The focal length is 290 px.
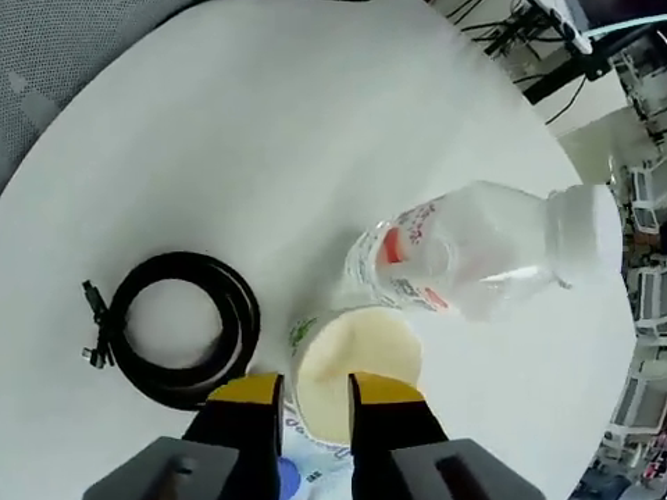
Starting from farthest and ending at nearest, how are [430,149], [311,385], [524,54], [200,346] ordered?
[524,54]
[430,149]
[200,346]
[311,385]

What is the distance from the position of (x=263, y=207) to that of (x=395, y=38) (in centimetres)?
25.9

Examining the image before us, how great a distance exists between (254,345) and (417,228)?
134mm

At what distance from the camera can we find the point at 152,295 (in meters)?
0.177

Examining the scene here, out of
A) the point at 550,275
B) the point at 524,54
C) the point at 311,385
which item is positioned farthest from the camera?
the point at 524,54

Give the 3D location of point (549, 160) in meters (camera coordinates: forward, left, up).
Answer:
(0.340, -0.331, 0.131)

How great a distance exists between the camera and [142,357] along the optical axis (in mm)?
168

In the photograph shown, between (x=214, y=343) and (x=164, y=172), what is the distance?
132 mm

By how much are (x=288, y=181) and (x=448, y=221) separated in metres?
0.137

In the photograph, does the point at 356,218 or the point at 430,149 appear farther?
the point at 430,149

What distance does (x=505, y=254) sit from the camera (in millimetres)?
90

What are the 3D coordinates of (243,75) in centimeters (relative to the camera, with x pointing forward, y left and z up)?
(21.3, 7.5, 15.2)

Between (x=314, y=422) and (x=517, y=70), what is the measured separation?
2.499 m

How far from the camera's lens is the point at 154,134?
0.186 metres

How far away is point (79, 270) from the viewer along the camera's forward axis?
0.158 m

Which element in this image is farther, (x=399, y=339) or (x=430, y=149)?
(x=430, y=149)

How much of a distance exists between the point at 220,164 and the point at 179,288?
0.315 feet

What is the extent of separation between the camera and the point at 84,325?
155 millimetres

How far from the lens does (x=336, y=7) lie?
0.833 feet

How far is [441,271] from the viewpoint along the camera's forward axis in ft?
0.368

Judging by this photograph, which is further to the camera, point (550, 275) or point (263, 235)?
point (263, 235)

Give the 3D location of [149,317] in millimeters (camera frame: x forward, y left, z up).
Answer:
(174, 130, -49)

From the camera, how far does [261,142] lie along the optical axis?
8.36 inches
